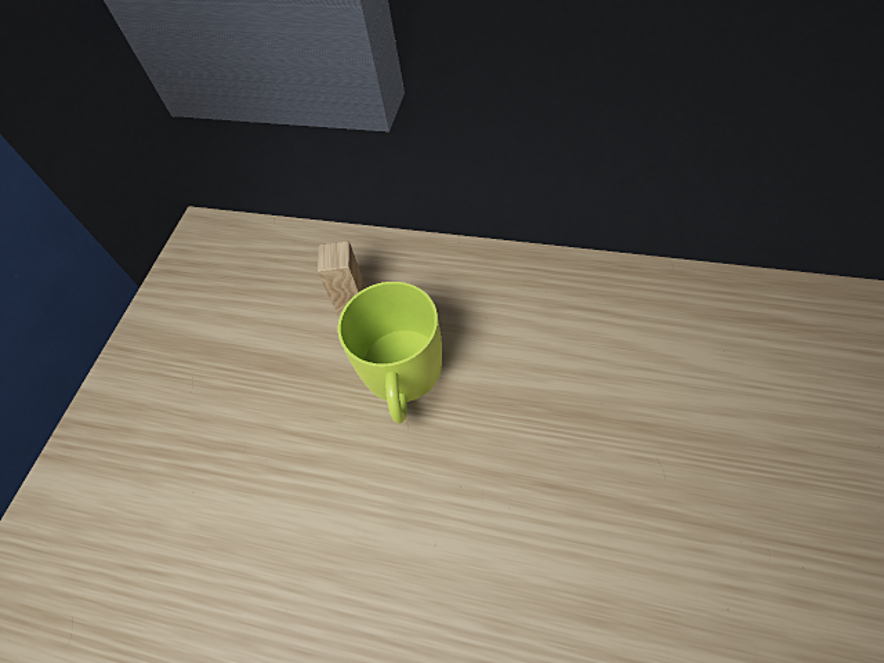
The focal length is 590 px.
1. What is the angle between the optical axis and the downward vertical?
33°
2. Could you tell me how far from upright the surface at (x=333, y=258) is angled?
90°
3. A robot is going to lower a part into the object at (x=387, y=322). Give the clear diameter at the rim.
76 millimeters
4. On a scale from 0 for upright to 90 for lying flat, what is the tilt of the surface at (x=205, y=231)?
90°
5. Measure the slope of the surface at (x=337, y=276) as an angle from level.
90°
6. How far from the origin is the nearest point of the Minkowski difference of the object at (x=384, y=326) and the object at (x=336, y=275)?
32 millimeters
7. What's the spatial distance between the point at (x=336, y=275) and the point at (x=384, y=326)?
64 millimeters
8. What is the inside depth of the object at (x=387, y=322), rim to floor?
68 millimeters
